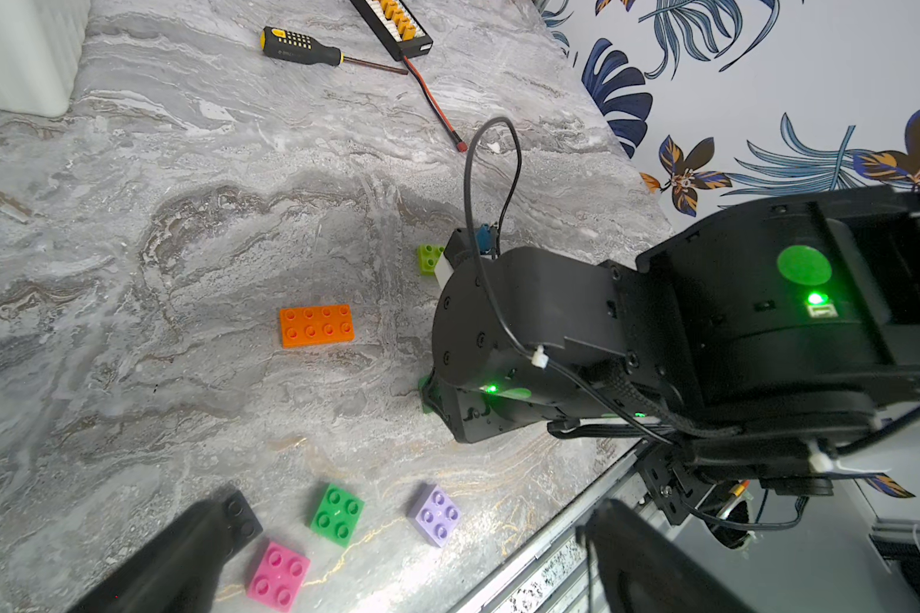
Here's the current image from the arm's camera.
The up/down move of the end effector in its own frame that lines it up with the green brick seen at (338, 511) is 18.0 centimetres down.
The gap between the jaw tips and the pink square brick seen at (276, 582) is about 23.6 centimetres.
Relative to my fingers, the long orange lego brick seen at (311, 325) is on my left.
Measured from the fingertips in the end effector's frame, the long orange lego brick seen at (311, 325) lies 8.8 centimetres to the left, 8.9 centimetres down and 24.2 centimetres forward.
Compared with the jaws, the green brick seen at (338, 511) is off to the left.
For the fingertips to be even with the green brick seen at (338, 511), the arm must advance 13.7 centimetres.
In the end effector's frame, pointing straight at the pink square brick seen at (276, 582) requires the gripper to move down.
